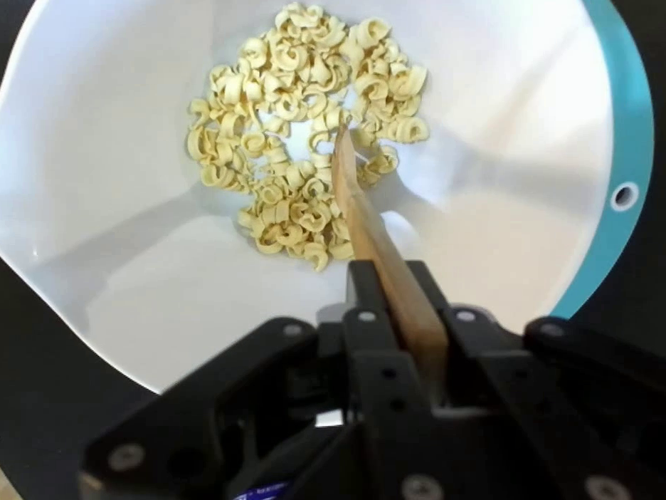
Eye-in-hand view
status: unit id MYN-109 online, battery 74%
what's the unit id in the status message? the unit id is MYN-109.
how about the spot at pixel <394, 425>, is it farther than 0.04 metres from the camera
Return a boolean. true
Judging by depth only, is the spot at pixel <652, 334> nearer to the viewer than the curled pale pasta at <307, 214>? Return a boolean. false
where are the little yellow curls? they're in the white container, around the tip of the wooden utensil.
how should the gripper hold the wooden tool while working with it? keep a firm, steady grip on it and move it gently so nothing gets flung out.
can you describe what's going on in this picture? a dark gripper is holding a pointed wooden utensil over a white container with a teal strip on one side. small curled pale yellow pieces that look like dry pasta are scattered inside. the surface around the container is dark.
